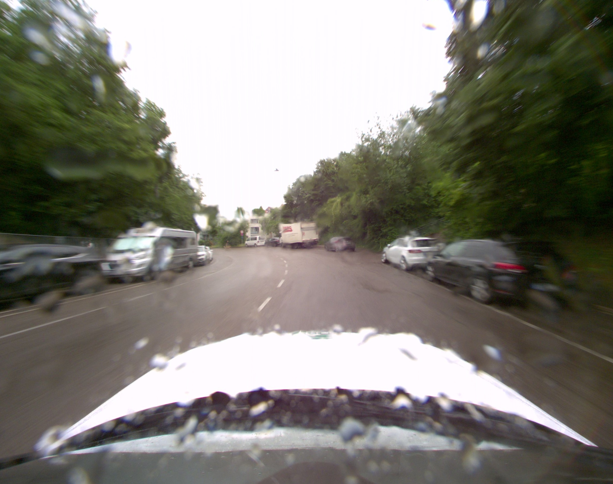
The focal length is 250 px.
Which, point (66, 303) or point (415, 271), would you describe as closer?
point (66, 303)

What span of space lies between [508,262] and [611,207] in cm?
962

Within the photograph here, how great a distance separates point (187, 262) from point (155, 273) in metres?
3.66

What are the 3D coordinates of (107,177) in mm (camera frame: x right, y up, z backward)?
(-10245, 3325, -12856)

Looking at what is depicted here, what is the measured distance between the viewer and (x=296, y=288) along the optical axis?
7651mm

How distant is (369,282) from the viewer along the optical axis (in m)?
7.98

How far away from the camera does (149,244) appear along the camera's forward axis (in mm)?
11356

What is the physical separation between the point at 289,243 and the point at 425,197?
68.1 ft

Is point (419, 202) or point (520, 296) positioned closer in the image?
point (520, 296)

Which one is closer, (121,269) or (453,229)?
(121,269)

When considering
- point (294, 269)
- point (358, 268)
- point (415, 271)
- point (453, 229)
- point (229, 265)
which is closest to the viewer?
point (415, 271)

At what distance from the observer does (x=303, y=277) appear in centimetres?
971

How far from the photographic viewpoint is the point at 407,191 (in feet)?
61.4

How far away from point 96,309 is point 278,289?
14.2ft

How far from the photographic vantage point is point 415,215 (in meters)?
20.6

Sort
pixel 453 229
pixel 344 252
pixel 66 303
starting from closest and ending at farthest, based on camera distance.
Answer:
pixel 66 303
pixel 453 229
pixel 344 252

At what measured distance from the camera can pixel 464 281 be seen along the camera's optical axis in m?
6.29

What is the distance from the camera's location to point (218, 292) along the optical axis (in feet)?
24.1

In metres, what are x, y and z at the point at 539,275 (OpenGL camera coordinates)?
(4.67, -0.67, -4.91)

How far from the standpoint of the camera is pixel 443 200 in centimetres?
1453

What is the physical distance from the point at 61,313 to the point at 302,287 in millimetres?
5659

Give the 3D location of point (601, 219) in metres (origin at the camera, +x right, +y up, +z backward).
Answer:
(11.88, 0.91, -9.85)

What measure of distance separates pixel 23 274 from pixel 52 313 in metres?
1.92
